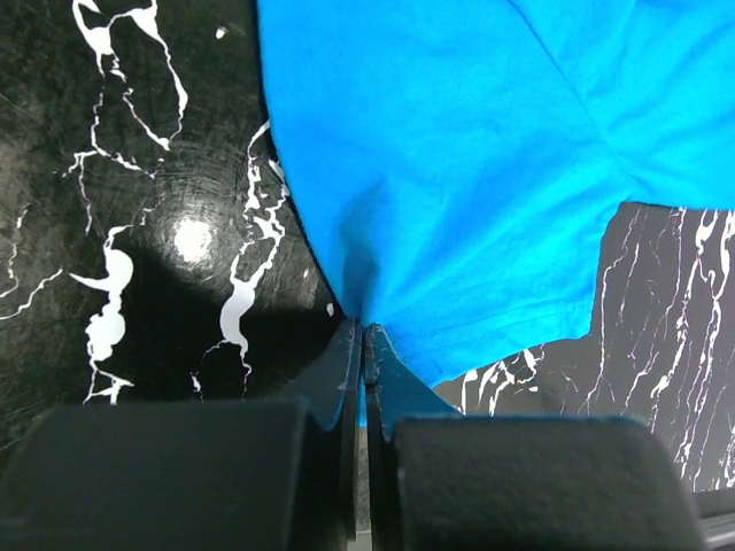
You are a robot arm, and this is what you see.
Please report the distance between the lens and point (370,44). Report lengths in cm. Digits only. 14.1
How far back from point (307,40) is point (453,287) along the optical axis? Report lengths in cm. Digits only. 4.0
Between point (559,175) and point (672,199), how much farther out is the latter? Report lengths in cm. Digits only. 5.0
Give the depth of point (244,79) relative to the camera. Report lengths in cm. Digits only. 12.3
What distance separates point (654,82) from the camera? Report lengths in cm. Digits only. 20.9
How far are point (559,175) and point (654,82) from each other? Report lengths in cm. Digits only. 7.6
